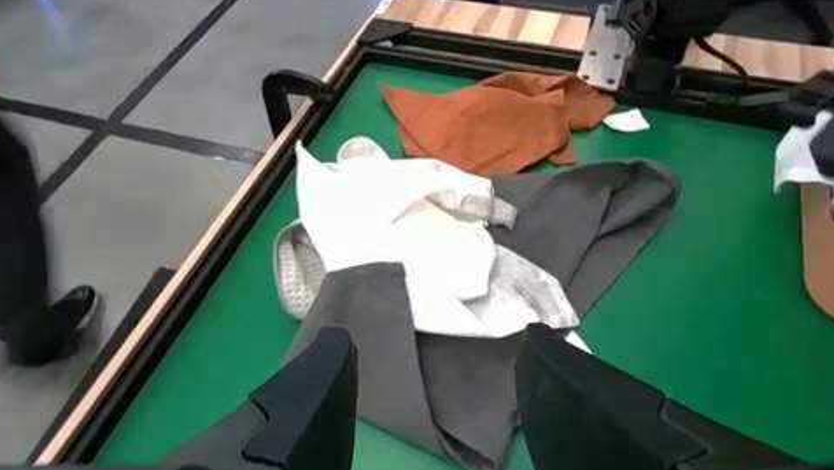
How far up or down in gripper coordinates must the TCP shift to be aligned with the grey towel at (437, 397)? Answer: Down 0.200 meters.
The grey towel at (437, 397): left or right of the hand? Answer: Right.
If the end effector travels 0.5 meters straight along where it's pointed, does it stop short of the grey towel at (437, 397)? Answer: No.
